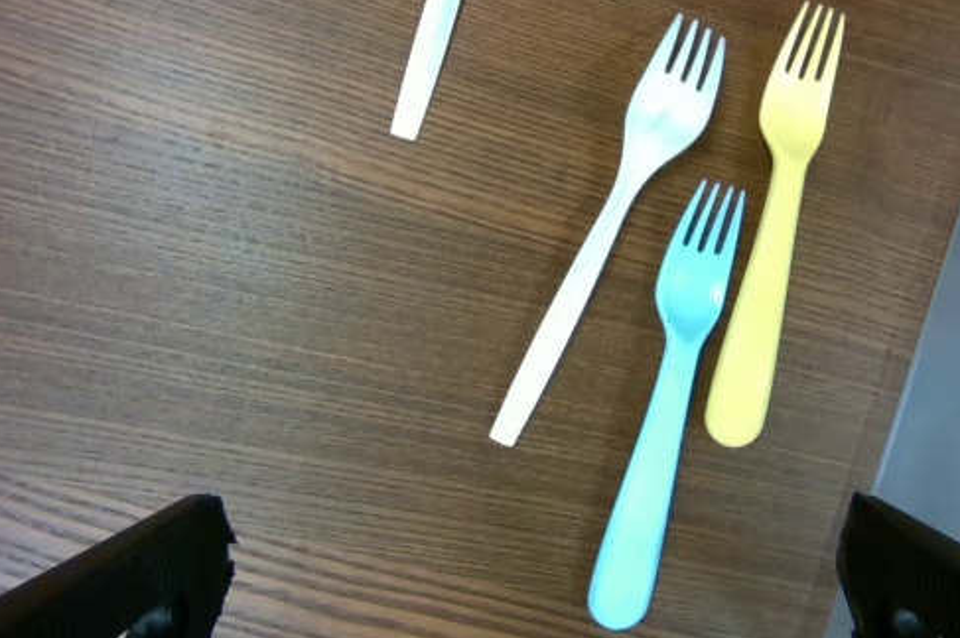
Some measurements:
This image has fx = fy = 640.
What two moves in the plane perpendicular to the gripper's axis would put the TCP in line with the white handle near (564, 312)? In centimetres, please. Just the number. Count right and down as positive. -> (1.0, 3.1)
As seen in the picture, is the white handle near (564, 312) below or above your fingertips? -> above
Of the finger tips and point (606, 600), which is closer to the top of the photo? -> the finger tips
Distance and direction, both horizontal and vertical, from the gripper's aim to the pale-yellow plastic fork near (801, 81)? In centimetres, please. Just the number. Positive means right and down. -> (9.7, -4.2)
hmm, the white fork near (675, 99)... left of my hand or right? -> right
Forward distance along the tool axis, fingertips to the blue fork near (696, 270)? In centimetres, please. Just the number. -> 13.9
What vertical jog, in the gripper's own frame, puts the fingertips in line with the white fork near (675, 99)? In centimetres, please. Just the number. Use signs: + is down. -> -3.8
